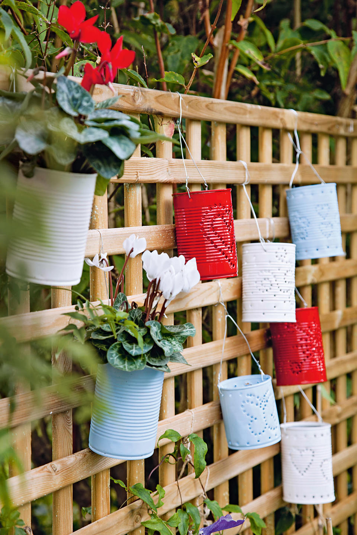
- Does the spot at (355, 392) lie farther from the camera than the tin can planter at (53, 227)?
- yes
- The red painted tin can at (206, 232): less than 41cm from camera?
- no
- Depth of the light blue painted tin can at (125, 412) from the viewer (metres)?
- 0.855m
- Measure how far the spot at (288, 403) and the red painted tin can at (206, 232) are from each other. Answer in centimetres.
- 38.8cm
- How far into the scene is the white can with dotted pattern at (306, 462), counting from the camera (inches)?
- 43.7in
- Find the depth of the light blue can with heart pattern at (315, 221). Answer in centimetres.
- 110.0cm
